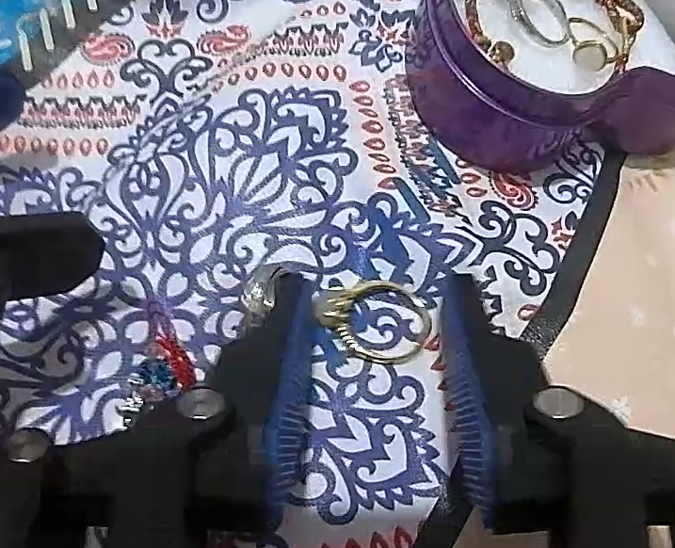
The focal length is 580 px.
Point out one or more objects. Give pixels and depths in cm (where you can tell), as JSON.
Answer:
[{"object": "silver ring", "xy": [265, 284]}, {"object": "gold ring", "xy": [380, 317]}, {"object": "purple heart-shaped tin", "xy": [559, 56], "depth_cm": 13.9}]

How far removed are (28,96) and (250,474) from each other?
14.0cm

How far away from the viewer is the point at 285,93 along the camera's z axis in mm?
147

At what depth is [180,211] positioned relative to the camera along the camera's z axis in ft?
0.444

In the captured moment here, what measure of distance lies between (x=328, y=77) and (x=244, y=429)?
10.8 cm

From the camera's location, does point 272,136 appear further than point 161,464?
Yes

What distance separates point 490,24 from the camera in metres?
0.140

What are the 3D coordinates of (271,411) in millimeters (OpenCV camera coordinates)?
(-10, 21, 84)

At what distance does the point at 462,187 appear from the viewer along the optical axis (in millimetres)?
144

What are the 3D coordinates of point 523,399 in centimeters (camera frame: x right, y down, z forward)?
(2.9, 2.1, 8.7)

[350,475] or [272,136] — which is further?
[272,136]

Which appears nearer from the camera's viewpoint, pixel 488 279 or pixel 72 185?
pixel 488 279

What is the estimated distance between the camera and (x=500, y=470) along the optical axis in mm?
76

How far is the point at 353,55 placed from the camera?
15.8 centimetres

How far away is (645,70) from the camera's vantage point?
128 mm

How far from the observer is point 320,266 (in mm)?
132

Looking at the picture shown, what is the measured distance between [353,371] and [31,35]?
5.65 inches

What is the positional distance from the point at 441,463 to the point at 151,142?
10.6cm
